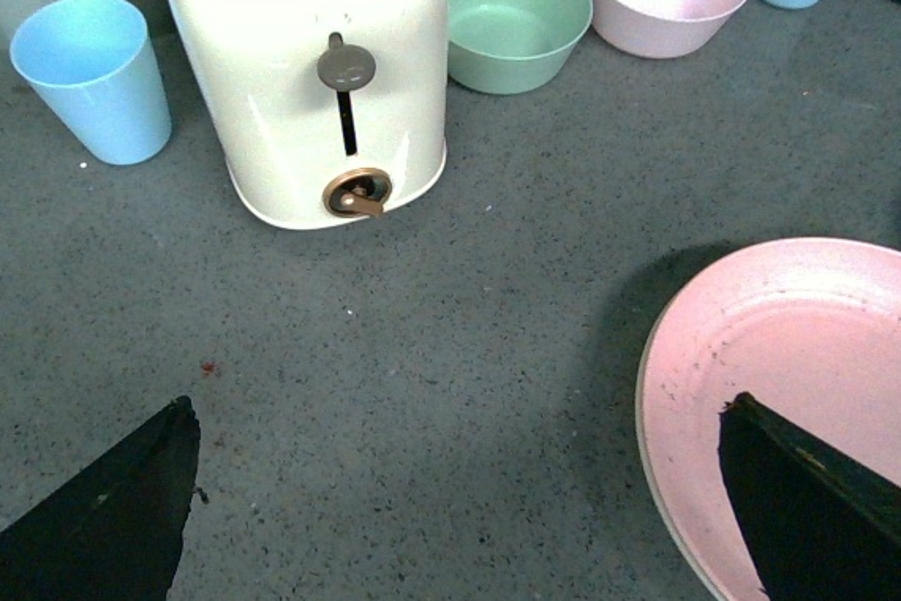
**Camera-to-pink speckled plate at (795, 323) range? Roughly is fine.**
35 centimetres

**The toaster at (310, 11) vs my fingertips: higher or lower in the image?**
higher

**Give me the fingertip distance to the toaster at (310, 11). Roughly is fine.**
22 centimetres

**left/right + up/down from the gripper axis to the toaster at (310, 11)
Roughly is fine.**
left: 5 centimetres, up: 4 centimetres

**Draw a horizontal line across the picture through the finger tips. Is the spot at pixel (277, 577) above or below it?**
below

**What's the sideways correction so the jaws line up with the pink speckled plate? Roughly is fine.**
right: 22 centimetres

